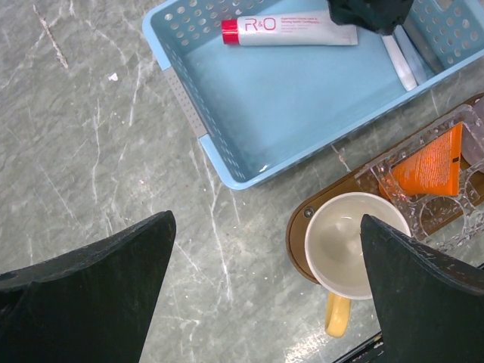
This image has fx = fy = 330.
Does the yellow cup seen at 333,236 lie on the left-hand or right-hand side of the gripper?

Right.

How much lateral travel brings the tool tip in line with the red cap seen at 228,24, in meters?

Left by 0.058 m.

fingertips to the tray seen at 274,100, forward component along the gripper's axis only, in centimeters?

About 24.7 cm.

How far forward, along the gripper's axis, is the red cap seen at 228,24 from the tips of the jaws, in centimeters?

About 30.6 cm.

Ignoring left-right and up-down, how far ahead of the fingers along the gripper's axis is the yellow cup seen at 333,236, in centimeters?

About 9.5 cm.

